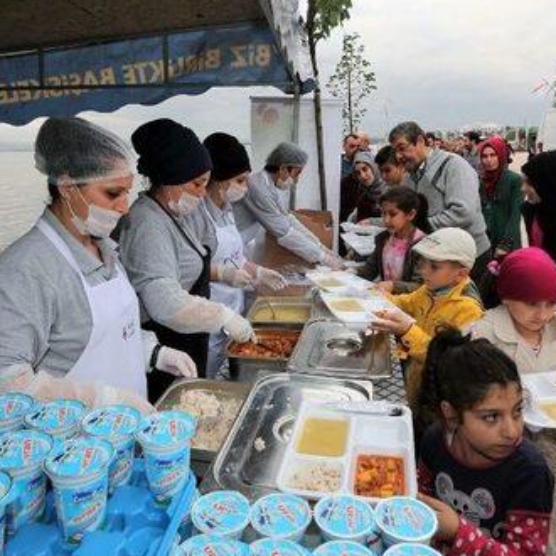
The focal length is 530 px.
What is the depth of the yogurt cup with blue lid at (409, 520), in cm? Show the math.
Endpoints: (375, 520), (437, 520)
Actual span ≈ 12.9 cm
Span in the image = 437 - 375 = 62 px
Distance = focal length × actual span / span in the image = 530 × 12.9 / 62 = 110.3 cm
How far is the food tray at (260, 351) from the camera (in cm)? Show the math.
Endpoints: (227, 362), (298, 340)
Actual span ≈ 32.2 cm
Span in the image = √((298 - 227)² + (362 - 340)²) = 74 px
Distance = focal length × actual span / span in the image = 530 × 32.2 / 74 = 230.6 cm
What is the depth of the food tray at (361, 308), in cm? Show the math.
Endpoints: (320, 300), (394, 305)
Actual span ≈ 38.0 cm
Span in the image = √((394 - 320)² + (305 - 300)²) = 74 px
Distance = focal length × actual span / span in the image = 530 × 38.0 / 74 = 272.2 cm
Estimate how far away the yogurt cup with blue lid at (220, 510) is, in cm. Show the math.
Endpoints: (189, 513), (251, 513)
Actual span ≈ 12.4 cm
Span in the image = 251 - 189 = 62 px
Distance = focal length × actual span / span in the image = 530 × 12.4 / 62 = 106.0 cm
